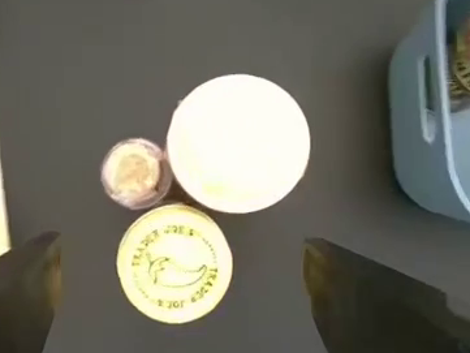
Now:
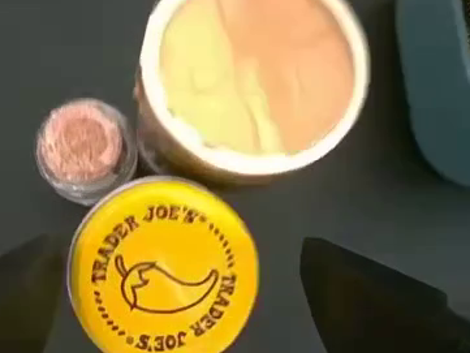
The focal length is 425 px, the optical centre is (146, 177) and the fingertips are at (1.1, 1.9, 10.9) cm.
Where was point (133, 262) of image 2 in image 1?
[156, 256]
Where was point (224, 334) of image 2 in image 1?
[209, 302]
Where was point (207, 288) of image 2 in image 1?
[200, 275]
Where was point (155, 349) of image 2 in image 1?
[166, 308]
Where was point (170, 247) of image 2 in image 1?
[178, 249]
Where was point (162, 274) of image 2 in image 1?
[172, 264]
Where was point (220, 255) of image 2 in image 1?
[208, 256]
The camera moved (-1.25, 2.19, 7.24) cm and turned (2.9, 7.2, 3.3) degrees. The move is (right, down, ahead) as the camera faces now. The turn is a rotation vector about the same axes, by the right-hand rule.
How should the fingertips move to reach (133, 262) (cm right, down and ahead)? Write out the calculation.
Same point in image 1: (156, 256)
Lens distortion: small
Corrected for the turn = (156, 256) rotated by (-2.9, -7.2, -3.3) degrees = (108, 280)
Disparity in x = 108 - 133 = -25 px
Pixels from centre = 108 - 146 = -38 px
Depth = (focal length * move right - pixels from centre * move ahead) / disparity = (425 * (-1.25) - (-38) * 7.24) / (-25) = (-531.25 - (-275.12)) / (-25) = -256.13 / (-25) = 10.2 cm
Right of the camera = (x - centre x) * depth / focal length = (133 - 146) * 10.2 / 425 = -0.3 cm
Down from the camera = (y - centre y) * depth / focal length = (262 - 177) * 10.2 / 425 = 2.0 cm
From the fingertips = (right, down, depth) - fingertips = (-0.3, 2.0, 10.2) - (1.1, 1.9, 10.9) = (-1.4, 0.1, -0.7) cm
If I closed now, would that point be between the fingertips? yes
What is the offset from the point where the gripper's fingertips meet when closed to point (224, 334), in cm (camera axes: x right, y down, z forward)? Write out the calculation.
Same point in image 1: (209, 302)
Lens distortion: small
Corrected for the turn = (209, 302) rotated by (-2.9, -7.2, -3.3) degrees = (163, 322)
Disparity in x = 163 - 224 = -61 px
Pixels from centre = 163 - 146 = 17 px
Depth = (focal length * move right - pixels from centre * move ahead) / disparity = (425 * (-1.25) - 17 * 7.24) / (-61) = (-531.25 - 123.08) / (-61) = -654.33 / (-61) = 10.7 cm
Right of the camera = (x - centre x) * depth / focal length = (224 - 146) * 10.7 / 425 = 2.0 cm
Down from the camera = (y - centre y) * depth / focal length = (334 - 177) * 10.7 / 425 = 4.0 cm
From the fingertips = (right, down, depth) - fingertips = (2.0, 4.0, 10.7) - (1.1, 1.9, 10.9) = (0.9, 2.1, -0.2) cm
If I closed now, would that point be between the fingertips? no
